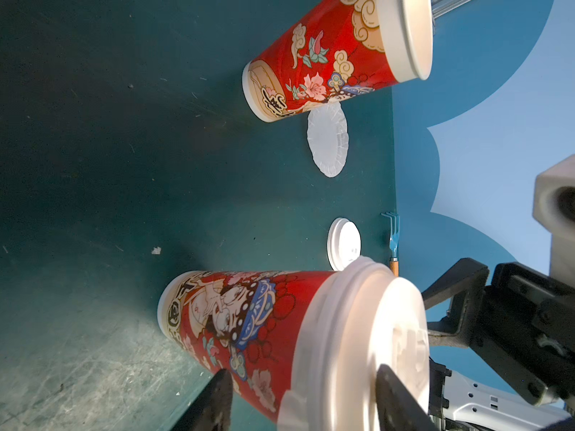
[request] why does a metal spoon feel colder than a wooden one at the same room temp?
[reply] Metal conducts heat away from your hand faster than wood does.
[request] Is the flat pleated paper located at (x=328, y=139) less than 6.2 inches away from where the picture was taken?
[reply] nope
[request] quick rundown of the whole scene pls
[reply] Two red patterned cups are on a dark green tabletop, with a few small items lying around them, including a white lid and a thin crinkled white piece. Black gripper fingers show at the bottom edge and a black and white robot arm is on the right. The backdrop is blue with paler rounded shapes.
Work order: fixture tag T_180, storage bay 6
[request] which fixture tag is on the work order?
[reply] The fixture tag is T_180.
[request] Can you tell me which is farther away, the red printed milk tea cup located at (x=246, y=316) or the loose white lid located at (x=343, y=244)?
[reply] loose white lid
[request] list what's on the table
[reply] red patterned cups, white lid, crinkled white piece, small blue fork-like tool
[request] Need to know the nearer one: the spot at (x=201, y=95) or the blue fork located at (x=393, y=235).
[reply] spot at (x=201, y=95)
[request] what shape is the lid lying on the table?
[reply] round, like a disc
